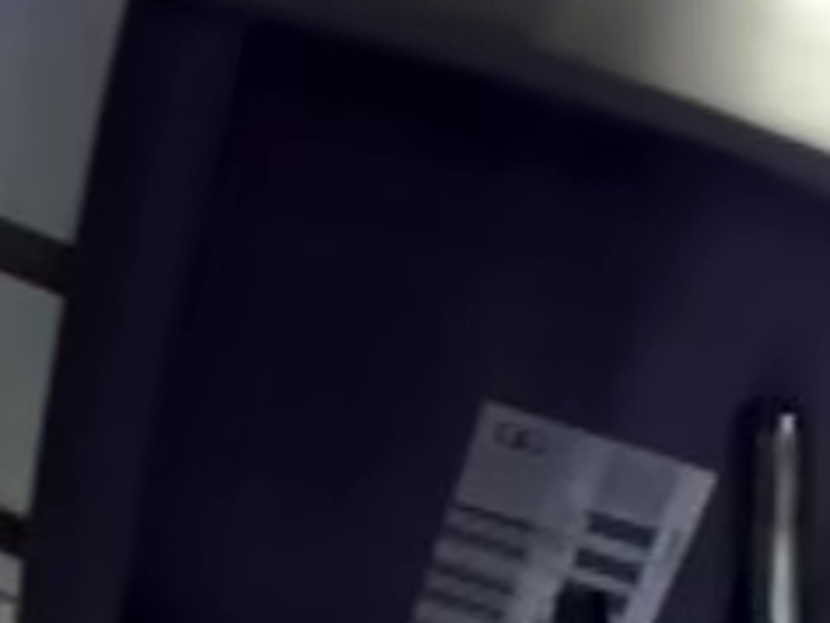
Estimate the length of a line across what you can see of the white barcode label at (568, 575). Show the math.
Actual span: about 3.6 cm
Edge pixels: (440, 533), (660, 606)
Span in the image = sqrt((660 - 440)^2 + (606 - 533)^2) = 232 px
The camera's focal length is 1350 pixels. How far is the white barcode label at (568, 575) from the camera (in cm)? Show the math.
Distance = focal length * actual span / span in the image = 1350 * 3.6 / 232 = 20.9 cm
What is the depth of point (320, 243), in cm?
18.6
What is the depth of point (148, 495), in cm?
18.3
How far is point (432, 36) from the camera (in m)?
0.16
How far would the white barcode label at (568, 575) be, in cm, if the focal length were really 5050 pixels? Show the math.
Distance = focal length * actual span / span in the image = 5050 * 3.6 / 232 = 78.4 cm
